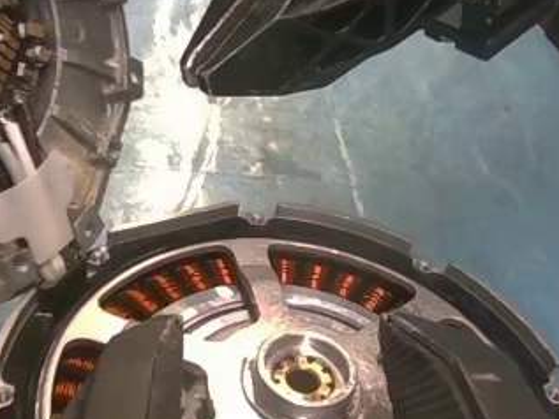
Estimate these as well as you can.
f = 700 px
Q1. Order the spoked rotor located at (305, 381) and point (475, 76) by distance to the camera: which is closest? Tell me briefly.
A1. The spoked rotor located at (305, 381) is the nearer one.

Q2. Along the viewing direction, how far away is point (277, 310)? Answer in centimeters. Tell me briefly.
A2. Point (277, 310) sits about 11.0 cm away.

Q3. Does point (256, 76) appear closer to the camera than point (376, 219) in this picture?
A3. yes

Q4. Report the depth value at point (517, 344). Answer in centimeters. Tell me briefly.
A4. Roughly 12.2 cm from the viewpoint.

Q5. Camera-to-point (323, 27) range? Answer in centimeters. Tell me briefly.
A5. That's 13.5 cm.

Q6. How far from the camera would you say point (439, 268) is? Answer in centimeters. Tell me briefly.
A6. That's 12.6 cm.

Q7. Kindly provide the distance between the spoked rotor located at (305, 381) and point (376, 219). Answer in centimeters. Tell me briefly.
A7. ~11.8 cm

